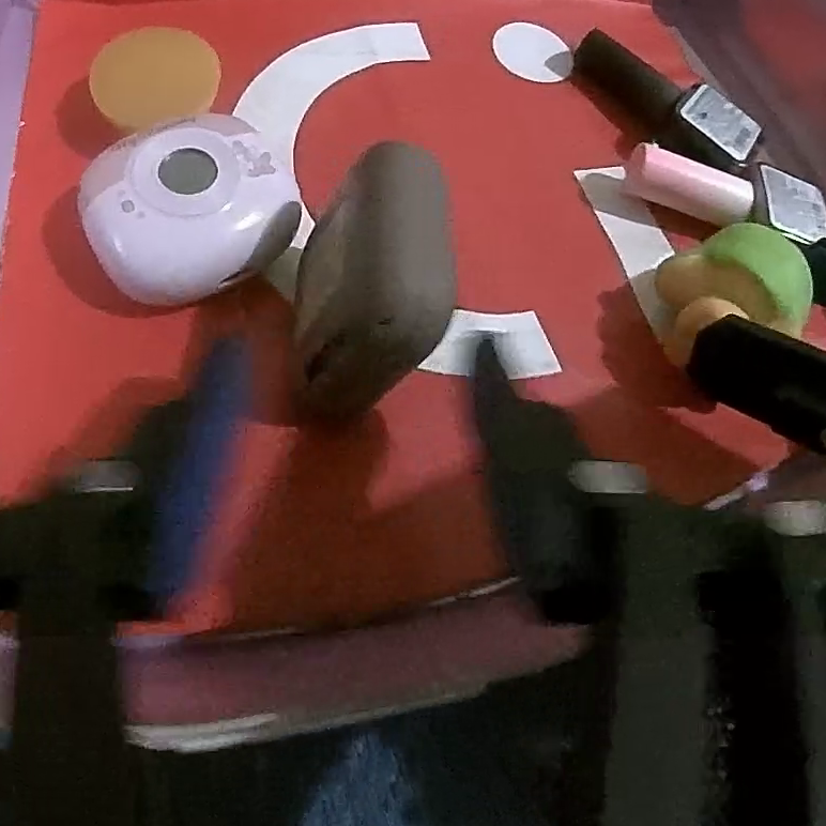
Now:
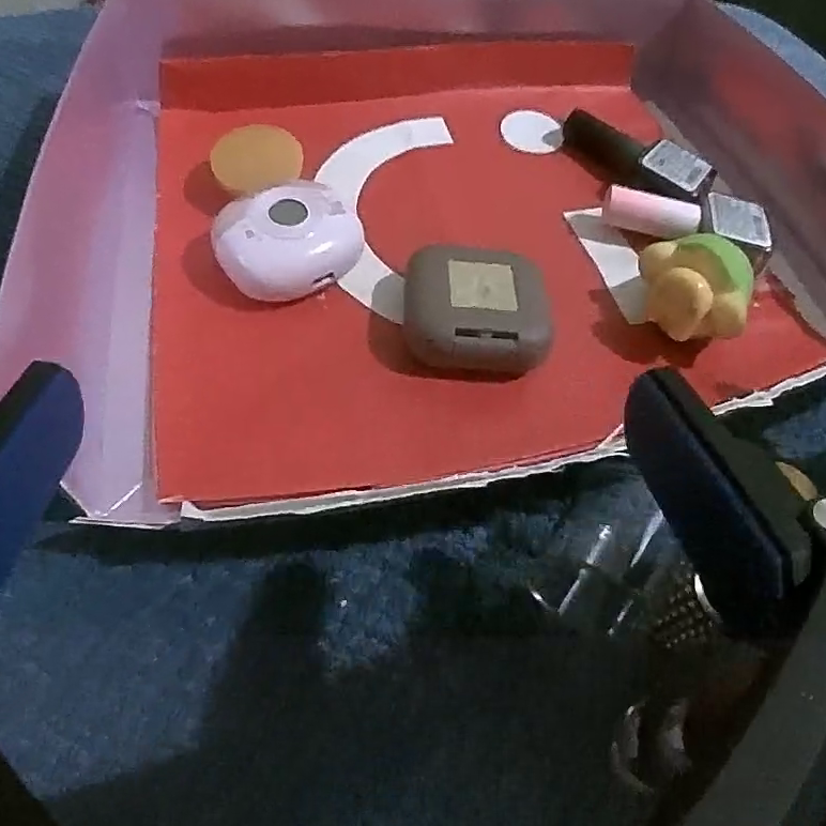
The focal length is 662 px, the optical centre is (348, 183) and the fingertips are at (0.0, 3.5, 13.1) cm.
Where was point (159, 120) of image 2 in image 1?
[38, 14]
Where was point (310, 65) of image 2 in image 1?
out of view
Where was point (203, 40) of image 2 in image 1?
out of view
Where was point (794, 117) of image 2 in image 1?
out of view
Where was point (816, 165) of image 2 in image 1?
out of view
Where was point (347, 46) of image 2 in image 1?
out of view
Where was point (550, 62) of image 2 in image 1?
out of view
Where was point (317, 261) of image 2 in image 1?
[227, 244]
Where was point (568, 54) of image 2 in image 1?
out of view
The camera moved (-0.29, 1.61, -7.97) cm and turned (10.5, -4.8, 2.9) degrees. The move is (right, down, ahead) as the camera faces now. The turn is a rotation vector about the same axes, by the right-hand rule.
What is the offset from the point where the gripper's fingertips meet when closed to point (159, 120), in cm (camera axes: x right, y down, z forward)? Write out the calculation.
Match in image 1: (38, 14)
Lens distortion: too large to triangulate
Depth by eye ≈ 30.2 cm
Right of the camera ≈ -8.9 cm
Down from the camera ≈ -3.0 cm
From the fingertips = (right, down, depth) − fingertips = (-8.9, -3.0, 30.2) − (0.0, 3.5, 13.1) = (-8.9, -6.5, 17.1) cm
Between the fingers? no
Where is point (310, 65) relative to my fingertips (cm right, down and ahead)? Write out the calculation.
Match in image 1: out of view, so can't triangulate
Depth by eye ≈ 31.0 cm
Right of the camera = (x − centre x) × depth / focal length = (310 − 348) × 31.0 / 662 = -1.8 cm
Down from the camera = (y − centre y) × depth / focal length = (65 − 183) × 31.0 / 662 = -5.5 cm
From the fingertips = (right, down, depth) − fingertips = (-1.8, -5.5, 31.0) − (0.0, 3.5, 13.1) = (-1.8, -9.0, 17.9) cm
Between the fingers? no
